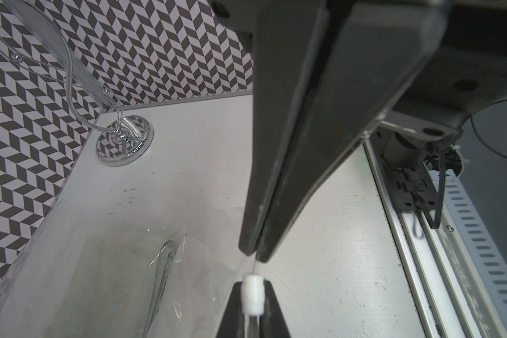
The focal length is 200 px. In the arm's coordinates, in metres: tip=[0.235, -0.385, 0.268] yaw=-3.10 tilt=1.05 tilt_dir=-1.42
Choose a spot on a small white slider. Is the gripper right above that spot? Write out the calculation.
Small white slider: at (253, 292)
Spot straight below the gripper: (265, 295)
Offset right in the image ≈ 0.011 m (as if seen from straight overhead; perspective puts the point's pixel left of the landing spot)
Offset up in the image ≈ -0.006 m
Image right, in the arm's axes = (cos(yaw), sin(yaw)) = (cos(-3.10), sin(-3.10)) = (-0.999, -0.042)
Image up, in the arm's axes = (-sin(yaw), cos(yaw)) = (0.042, -0.999)
Move = offset right × image right + offset up × image up = 0.011 × (-0.999, -0.042) + (-0.006) × (0.042, -0.999) = (-0.011, 0.006) m
Goal = tip + move = (0.235, -0.385) + (-0.011, 0.006) = (0.224, -0.379) m
Distance to move = √((-0.011)² + 0.006²) = 0.013 m
Lined up (within 0.02 m)? 0.013 < 0.02, so yes
